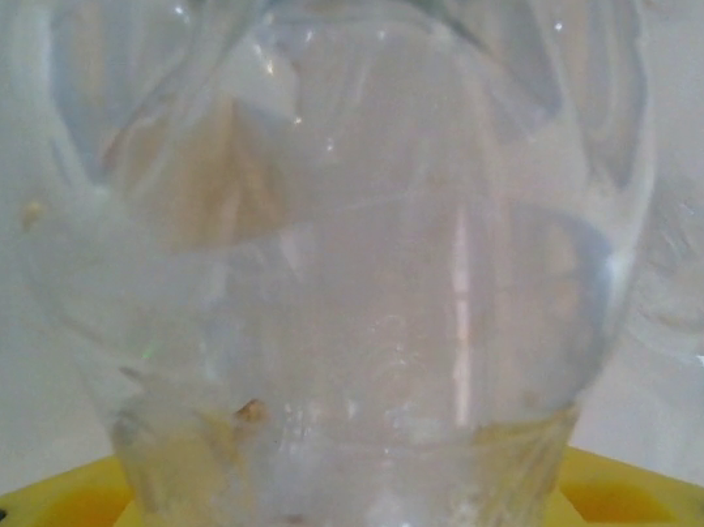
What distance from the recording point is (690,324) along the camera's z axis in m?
0.23

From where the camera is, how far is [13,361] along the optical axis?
101mm

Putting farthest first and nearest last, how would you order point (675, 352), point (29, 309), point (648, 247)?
point (675, 352), point (648, 247), point (29, 309)

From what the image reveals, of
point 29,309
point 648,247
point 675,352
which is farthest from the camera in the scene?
point 675,352

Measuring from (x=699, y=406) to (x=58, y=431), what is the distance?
0.27 metres

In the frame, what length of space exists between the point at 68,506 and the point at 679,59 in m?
0.23

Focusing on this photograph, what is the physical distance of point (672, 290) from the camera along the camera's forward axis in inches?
8.46

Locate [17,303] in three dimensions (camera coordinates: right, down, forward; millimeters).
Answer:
(-66, 8, 100)

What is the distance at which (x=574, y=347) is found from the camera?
18.8cm

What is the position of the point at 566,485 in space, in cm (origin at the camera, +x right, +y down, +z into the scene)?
(2.9, 3.1, 7.0)

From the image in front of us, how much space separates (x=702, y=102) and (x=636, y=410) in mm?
128

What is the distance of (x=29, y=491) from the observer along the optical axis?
0.07 metres

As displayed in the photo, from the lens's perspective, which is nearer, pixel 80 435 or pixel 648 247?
pixel 80 435

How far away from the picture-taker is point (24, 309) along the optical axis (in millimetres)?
101

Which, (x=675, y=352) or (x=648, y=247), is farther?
(x=675, y=352)

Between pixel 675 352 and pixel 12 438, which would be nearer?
pixel 12 438

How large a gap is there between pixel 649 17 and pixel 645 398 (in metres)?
0.15

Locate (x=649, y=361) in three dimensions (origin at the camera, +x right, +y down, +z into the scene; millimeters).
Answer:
(126, 42, 216)

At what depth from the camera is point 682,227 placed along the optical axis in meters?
0.21

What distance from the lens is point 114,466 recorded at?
0.246 ft

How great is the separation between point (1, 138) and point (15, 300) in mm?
31

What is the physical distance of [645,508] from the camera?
66 mm

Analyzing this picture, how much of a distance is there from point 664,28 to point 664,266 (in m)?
0.09
